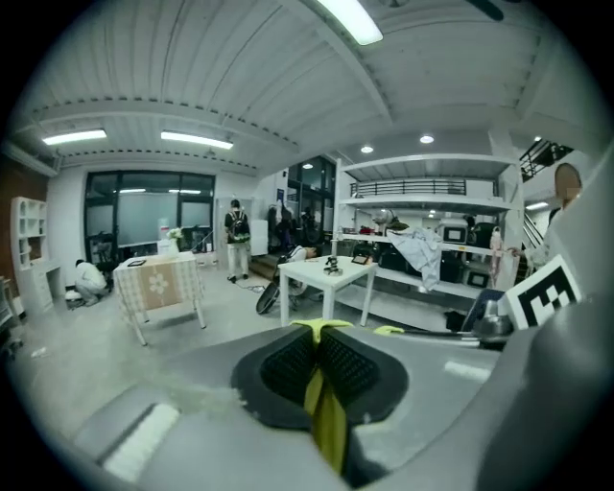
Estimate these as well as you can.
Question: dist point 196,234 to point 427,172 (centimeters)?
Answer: It comes to 482.6 centimeters.

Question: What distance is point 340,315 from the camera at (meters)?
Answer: 1.744 meters, roughly.

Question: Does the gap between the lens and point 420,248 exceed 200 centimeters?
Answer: No.

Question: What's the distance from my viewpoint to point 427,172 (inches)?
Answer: Roughly 51.6 inches from the viewpoint.

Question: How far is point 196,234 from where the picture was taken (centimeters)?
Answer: About 324.7 centimeters from the camera.

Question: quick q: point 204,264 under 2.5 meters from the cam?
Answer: No.

